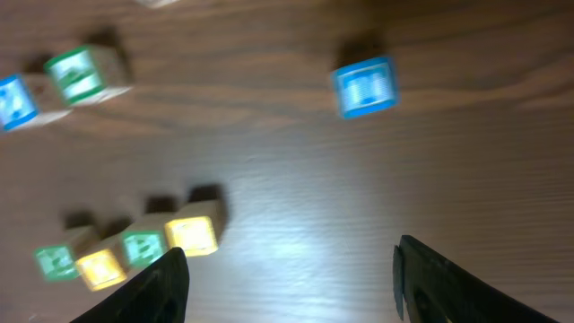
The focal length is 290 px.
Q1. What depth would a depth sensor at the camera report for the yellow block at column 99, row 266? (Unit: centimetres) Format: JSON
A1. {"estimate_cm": 22.7}

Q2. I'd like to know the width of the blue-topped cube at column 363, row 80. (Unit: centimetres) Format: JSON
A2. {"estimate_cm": 3.5}

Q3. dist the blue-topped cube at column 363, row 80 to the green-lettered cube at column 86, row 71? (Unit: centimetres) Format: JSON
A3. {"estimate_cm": 17.5}

